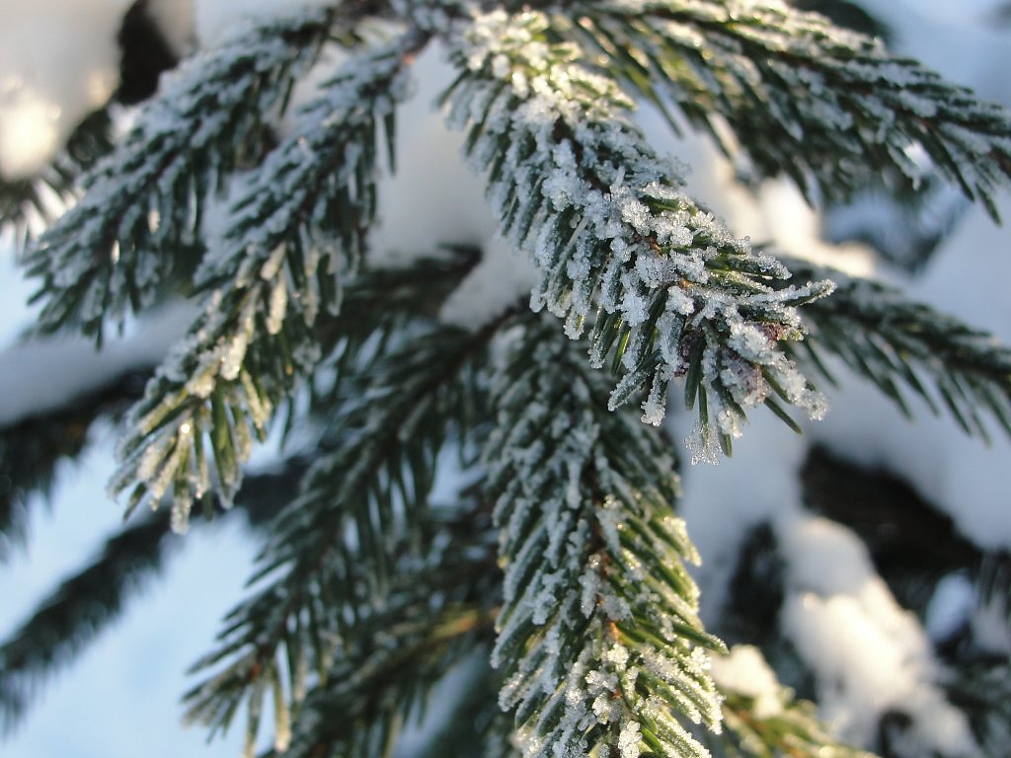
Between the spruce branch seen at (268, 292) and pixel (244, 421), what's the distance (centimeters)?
~2.4 centimeters
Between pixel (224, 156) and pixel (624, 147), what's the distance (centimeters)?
~8.8 centimeters
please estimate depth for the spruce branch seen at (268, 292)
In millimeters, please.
About 196 millimeters.
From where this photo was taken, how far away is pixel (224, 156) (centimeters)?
Close to 21.3 centimeters.
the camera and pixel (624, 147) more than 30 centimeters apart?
No.
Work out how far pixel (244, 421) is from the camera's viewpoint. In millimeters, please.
193 millimeters.
